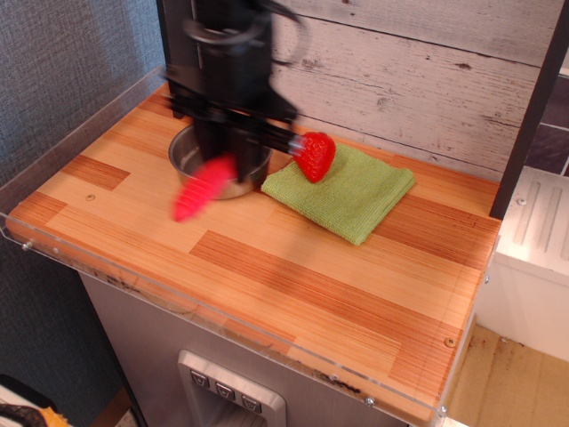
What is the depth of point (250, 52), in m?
0.320
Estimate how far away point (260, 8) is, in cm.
29.8
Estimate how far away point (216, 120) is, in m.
0.362
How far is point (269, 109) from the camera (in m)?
0.333
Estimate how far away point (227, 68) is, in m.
0.316
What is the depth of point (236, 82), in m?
0.321
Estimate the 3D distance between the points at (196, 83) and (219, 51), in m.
0.055
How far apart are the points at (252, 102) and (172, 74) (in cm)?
6.3
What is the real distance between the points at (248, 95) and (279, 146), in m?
0.037
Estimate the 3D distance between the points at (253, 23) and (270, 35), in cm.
2.3
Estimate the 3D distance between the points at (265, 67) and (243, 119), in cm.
3.7
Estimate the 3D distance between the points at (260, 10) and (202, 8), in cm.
3.2
